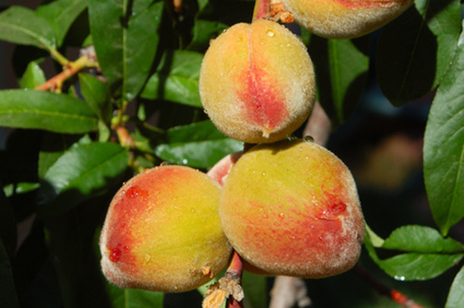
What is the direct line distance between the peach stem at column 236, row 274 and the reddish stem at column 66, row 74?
Straight line: 17.5 cm.
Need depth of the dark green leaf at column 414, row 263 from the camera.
45.8 cm from the camera.
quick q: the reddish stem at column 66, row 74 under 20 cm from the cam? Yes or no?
no
